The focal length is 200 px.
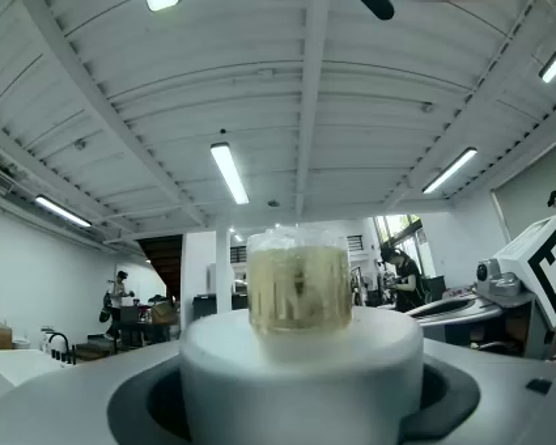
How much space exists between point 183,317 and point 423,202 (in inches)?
247.89

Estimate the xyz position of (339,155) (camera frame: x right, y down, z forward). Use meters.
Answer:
(0.899, -1.019, 2.796)

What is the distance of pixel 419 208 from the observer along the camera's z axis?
4339 mm

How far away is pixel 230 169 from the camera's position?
7.804 ft

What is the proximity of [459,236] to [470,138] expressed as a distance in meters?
3.008

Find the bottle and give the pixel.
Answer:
[300,357]

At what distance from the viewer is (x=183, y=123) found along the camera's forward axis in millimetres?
2079

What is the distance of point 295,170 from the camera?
309.9 cm

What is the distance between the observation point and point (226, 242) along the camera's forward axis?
162.35 inches

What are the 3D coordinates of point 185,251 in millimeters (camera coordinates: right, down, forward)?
(-2065, 628, 4195)

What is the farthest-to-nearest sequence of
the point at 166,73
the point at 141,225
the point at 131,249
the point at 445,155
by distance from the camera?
the point at 131,249, the point at 141,225, the point at 445,155, the point at 166,73

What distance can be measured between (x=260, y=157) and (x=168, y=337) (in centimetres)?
395.9

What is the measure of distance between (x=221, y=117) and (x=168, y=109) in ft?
1.916

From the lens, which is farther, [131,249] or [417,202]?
[131,249]

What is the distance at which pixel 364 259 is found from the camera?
582.2cm

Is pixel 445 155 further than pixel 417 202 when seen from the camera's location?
No

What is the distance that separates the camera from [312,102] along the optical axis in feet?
5.929

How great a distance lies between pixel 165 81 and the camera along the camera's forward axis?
157.0cm
